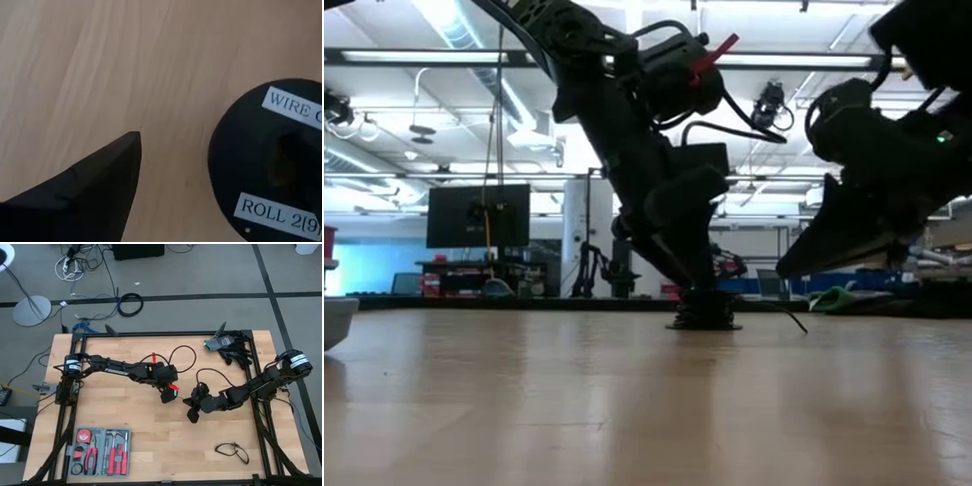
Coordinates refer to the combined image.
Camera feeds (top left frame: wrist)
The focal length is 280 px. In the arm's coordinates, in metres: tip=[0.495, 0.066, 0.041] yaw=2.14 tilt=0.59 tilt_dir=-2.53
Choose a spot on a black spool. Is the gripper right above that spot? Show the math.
Black spool: pixel (295, 119)
Spot straight below the gripper: (219, 144)
Error right in the picture: about 0.029 m
Error up in the picture: about 0.009 m
Picture right, in the arm's axes = (cos(yaw), sin(yaw)) = (cos(2.14), sin(2.14)) = (-0.539, 0.842)
Picture up, in the arm's axes = (-sin(yaw), cos(yaw)) = (-0.842, -0.539)
Move = error right * picture right + error up * picture up = 0.029 * (-0.539, 0.842) + 0.009 * (-0.842, -0.539) = (-0.023, 0.020) m
New position = tip + move = (0.495, 0.066) + (-0.023, 0.020) = (0.472, 0.086) m
Length of the move = sqrt((-0.023)^2 + 0.020^2) = 0.030 m
Lined up (within 0.02 m)? 0.030 >= 0.02, so no
